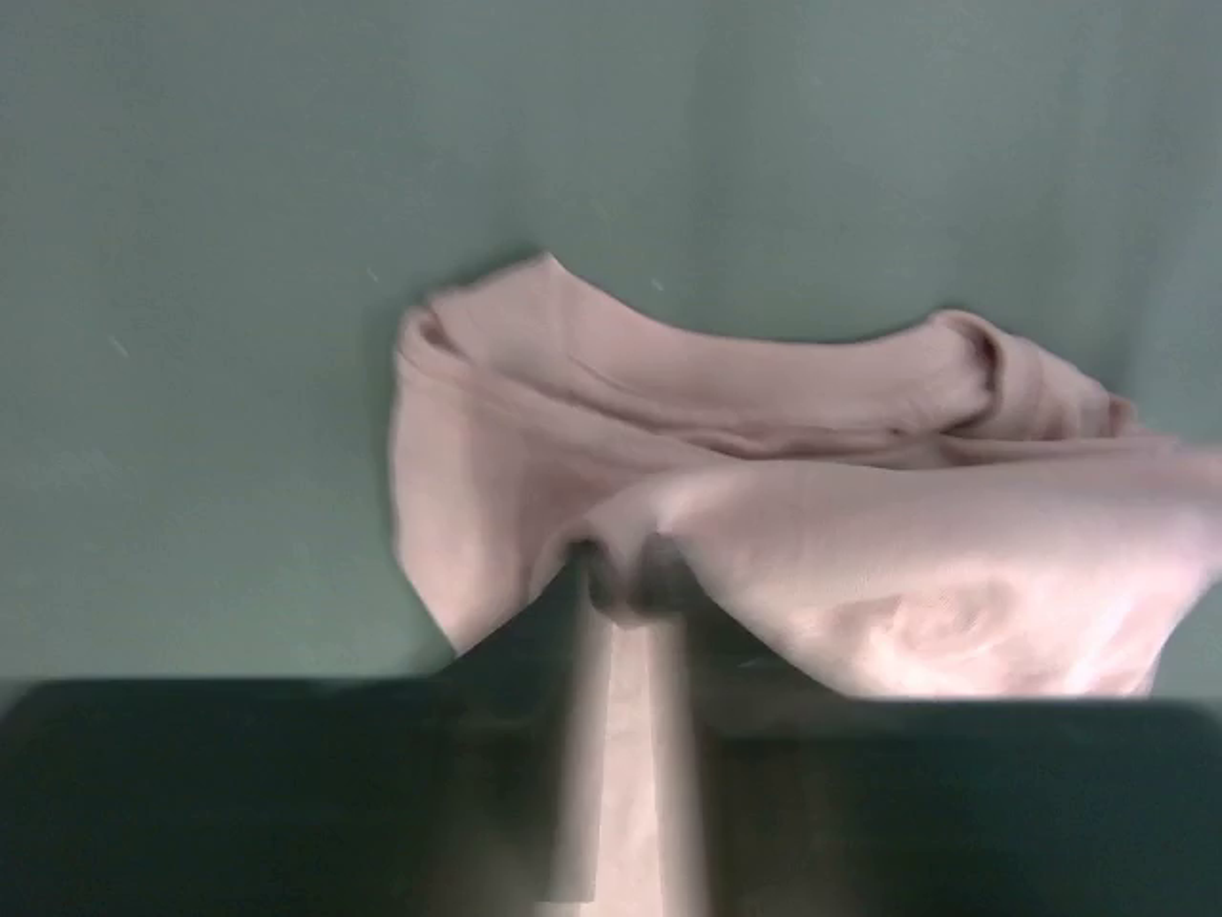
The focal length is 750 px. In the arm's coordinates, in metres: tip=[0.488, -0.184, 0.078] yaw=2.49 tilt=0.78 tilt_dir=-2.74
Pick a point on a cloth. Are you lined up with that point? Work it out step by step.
Cloth: at (802, 516)
Spot straight below the gripper: (625, 555)
Offset right in the image ≈ 0.048 m
Offset up in the image ≈ 0.000 m
Image right, in the arm's axes = (cos(yaw), sin(yaw)) = (cos(2.49), sin(2.49)) = (-0.795, 0.606)
Image up, in the arm's axes = (-sin(yaw), cos(yaw)) = (-0.606, -0.795)
Move = offset right · image right + offset up · image up = 0.048 · (-0.795, 0.606) + 0.000 · (-0.606, -0.795) = (-0.038, 0.029) m
Goal = tip + move = (0.488, -0.184) + (-0.038, 0.029) = (0.450, -0.155) m
Length of the move = √((-0.038)² + 0.029²) = 0.048 m
Lined up (within 0.02 m)? 0.048 ≥ 0.02, so no
